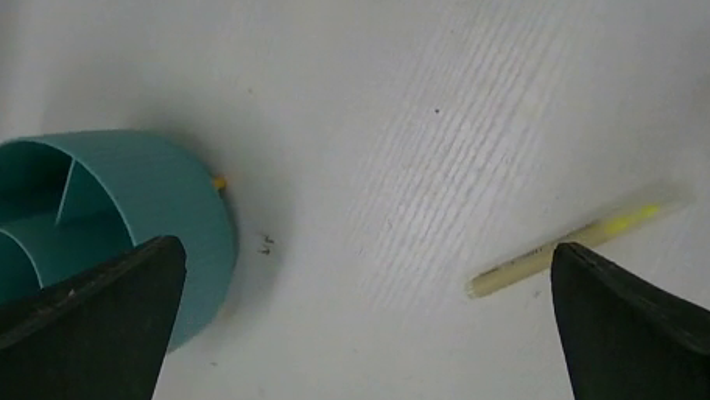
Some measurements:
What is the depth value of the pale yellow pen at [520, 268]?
32.1 centimetres
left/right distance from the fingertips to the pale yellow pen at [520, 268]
7.6 centimetres to the right
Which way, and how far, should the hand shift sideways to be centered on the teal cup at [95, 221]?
16.9 centimetres to the left
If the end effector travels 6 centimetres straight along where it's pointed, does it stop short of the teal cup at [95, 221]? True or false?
true
